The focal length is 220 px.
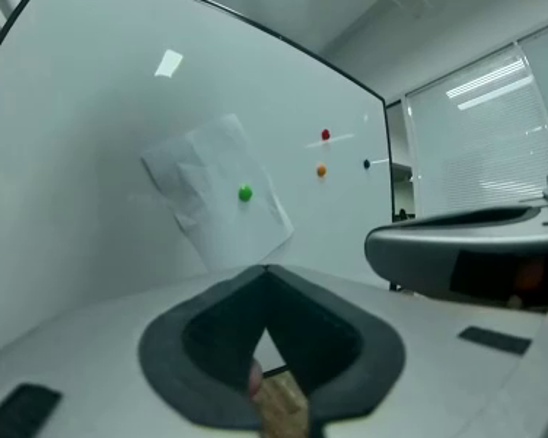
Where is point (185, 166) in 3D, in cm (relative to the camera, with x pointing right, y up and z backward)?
(-16.0, 9.0, -37.2)

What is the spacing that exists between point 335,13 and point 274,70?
2260mm

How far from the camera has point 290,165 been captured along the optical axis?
511mm

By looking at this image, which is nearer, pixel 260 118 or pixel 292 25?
pixel 260 118

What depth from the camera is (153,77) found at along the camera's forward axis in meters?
0.32

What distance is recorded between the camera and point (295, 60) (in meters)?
0.52

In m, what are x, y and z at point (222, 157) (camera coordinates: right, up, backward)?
(-0.102, 0.118, -0.411)

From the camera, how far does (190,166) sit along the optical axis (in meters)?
0.38

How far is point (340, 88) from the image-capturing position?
0.63 m

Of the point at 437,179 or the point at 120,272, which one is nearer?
the point at 120,272

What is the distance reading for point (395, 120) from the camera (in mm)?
1986

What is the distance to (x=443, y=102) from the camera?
145.2 centimetres

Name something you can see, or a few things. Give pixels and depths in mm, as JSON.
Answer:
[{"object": "paper", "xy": [217, 191], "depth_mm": 410}]

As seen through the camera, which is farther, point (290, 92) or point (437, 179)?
point (437, 179)

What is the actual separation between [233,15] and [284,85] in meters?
0.23

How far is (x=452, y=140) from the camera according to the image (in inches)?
58.05

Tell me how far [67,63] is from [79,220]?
27.8cm

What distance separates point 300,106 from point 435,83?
1.86m
